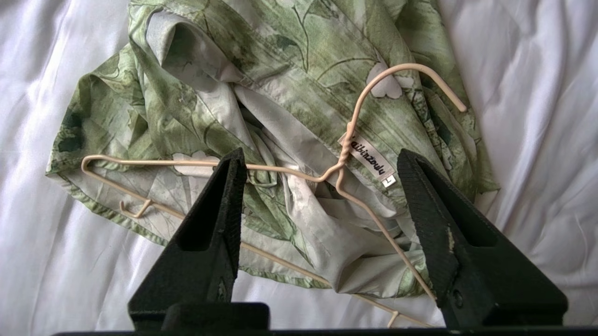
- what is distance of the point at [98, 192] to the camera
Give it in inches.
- 11.3 in
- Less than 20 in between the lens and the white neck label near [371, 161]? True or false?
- true
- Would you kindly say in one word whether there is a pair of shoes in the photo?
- No
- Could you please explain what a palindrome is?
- A palindrome is a word or phrase that reads the same forwards and backwards, such as "level".
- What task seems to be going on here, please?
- Handling a garment and its hanger
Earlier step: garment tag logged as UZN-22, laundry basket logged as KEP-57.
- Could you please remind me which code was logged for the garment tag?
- UZN-22
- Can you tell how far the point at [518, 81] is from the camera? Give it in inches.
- 11.0 in
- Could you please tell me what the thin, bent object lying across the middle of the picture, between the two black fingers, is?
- A wire clothes hanger
